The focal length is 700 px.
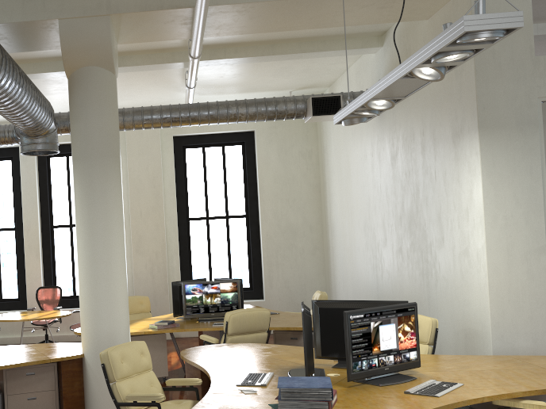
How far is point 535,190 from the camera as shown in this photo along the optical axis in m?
7.34

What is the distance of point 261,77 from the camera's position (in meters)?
11.7

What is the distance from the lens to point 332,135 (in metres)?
12.9

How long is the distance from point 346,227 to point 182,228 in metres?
3.32

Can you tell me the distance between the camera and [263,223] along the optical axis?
13.9m

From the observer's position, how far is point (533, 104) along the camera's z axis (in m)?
7.38

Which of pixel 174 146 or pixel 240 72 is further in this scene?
pixel 174 146

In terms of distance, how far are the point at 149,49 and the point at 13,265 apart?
11719mm

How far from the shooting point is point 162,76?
35.8 feet

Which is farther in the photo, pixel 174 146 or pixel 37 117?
pixel 174 146

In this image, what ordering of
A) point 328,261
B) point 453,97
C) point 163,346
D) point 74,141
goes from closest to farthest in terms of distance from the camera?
point 74,141
point 453,97
point 163,346
point 328,261

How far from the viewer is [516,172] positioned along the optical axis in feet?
24.0

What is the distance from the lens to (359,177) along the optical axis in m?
11.4

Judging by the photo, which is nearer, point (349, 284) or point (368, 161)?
point (368, 161)

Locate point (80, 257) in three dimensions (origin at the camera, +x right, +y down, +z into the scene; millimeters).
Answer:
(-1957, 540, 7058)

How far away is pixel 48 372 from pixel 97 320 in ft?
2.65

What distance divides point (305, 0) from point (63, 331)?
8686 millimetres

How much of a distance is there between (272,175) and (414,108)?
5.36 metres

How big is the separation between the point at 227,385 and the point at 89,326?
2.19 m

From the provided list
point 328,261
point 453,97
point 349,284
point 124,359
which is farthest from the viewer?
point 328,261

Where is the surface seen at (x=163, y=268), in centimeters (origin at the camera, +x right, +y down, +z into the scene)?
(-207, 122, 1338)

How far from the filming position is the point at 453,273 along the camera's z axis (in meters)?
8.01

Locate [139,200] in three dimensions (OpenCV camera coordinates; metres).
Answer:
(-2.53, -0.10, 13.38)
